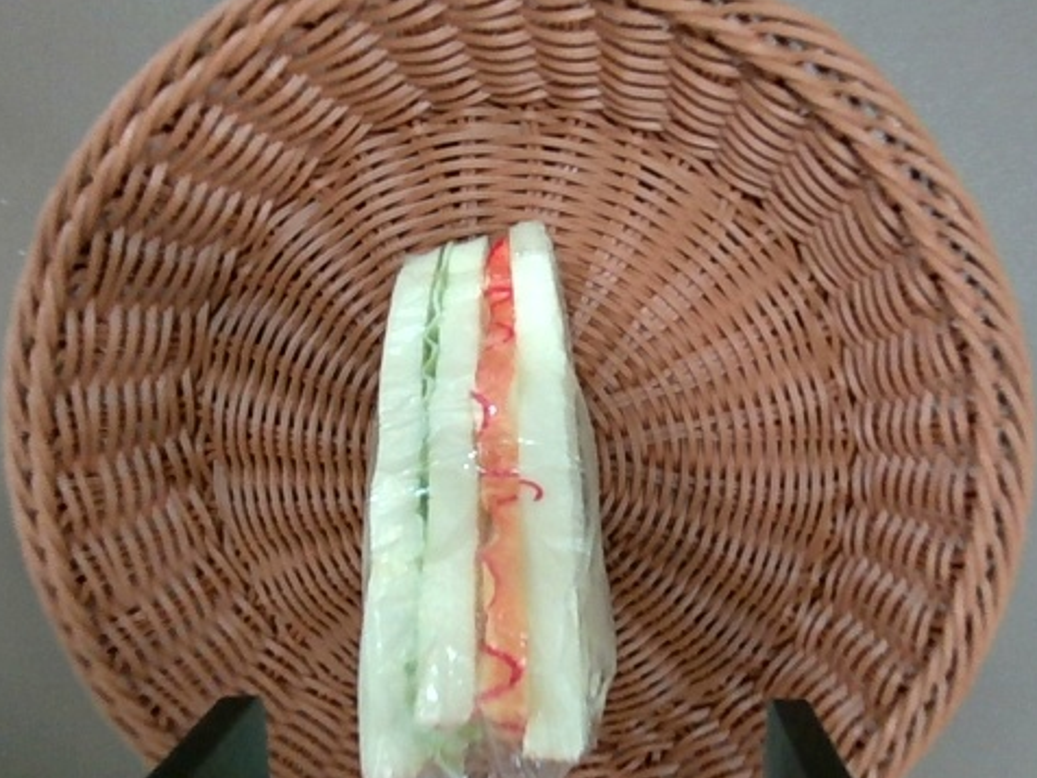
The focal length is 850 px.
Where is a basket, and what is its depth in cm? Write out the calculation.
Location: (822, 343)
Edges: (109, 714), (927, 134)
Span in pixels = √((927 − 109)² + (714 − 134)²) = 1003 px
Actual span ≈ 29.1 cm
Depth = focal length × actual span ÷ span in pixels = 850 × 29.1 ÷ 1003 = 24.7 cm
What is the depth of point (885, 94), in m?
0.210
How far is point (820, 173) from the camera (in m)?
0.231
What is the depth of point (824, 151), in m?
0.224
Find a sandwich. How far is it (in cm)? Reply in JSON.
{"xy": [473, 541], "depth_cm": 19.3}
